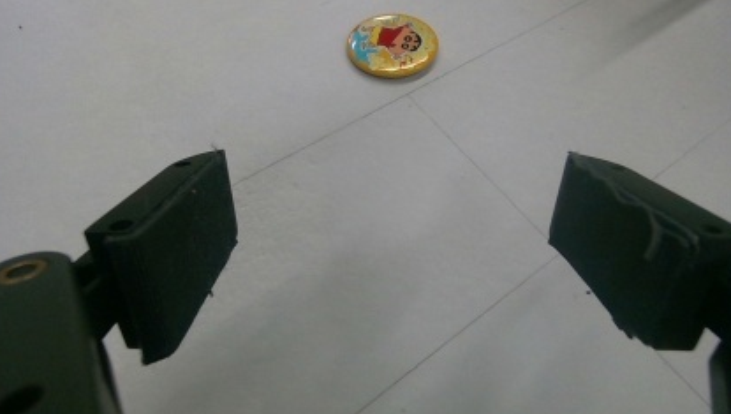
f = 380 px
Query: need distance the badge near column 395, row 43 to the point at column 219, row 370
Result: roughly 6 in
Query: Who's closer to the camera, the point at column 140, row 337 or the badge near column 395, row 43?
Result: the point at column 140, row 337
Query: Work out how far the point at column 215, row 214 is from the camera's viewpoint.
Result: roughly 3 in
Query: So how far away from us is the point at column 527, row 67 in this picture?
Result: roughly 7 in
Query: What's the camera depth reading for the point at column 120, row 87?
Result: roughly 7 in
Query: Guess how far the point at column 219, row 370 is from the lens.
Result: roughly 5 in
